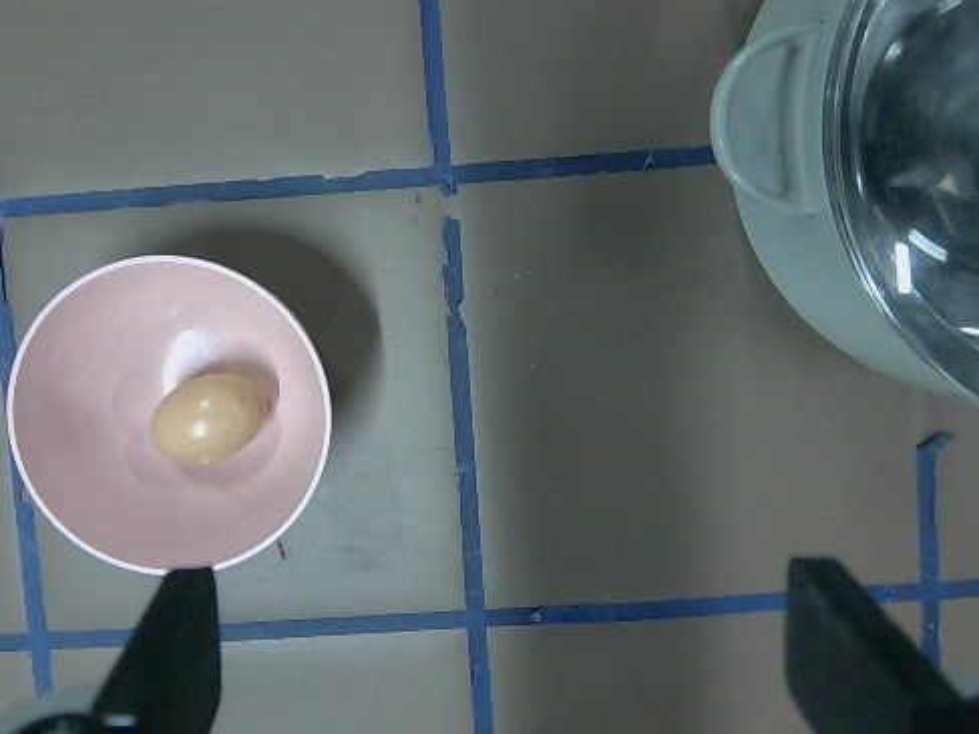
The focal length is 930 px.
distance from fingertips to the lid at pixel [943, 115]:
363 millimetres.
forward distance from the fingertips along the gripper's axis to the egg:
289 millimetres.
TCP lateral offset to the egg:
119 millimetres to the left.
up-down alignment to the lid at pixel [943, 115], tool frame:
90 millimetres up.
